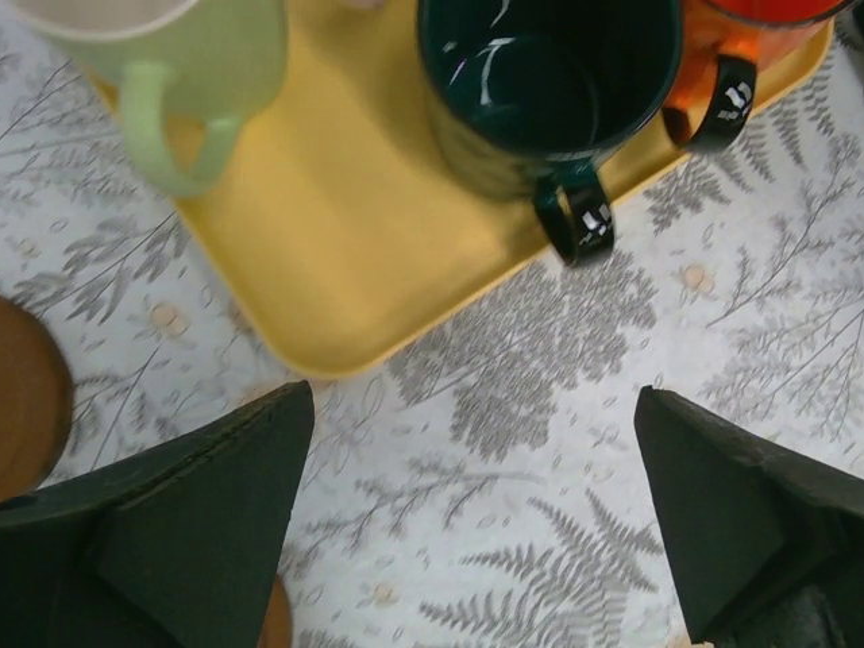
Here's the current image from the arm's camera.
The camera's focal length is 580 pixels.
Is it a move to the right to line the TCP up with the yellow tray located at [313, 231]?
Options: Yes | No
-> No
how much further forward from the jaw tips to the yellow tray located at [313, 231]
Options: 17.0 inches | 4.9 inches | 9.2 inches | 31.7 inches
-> 4.9 inches
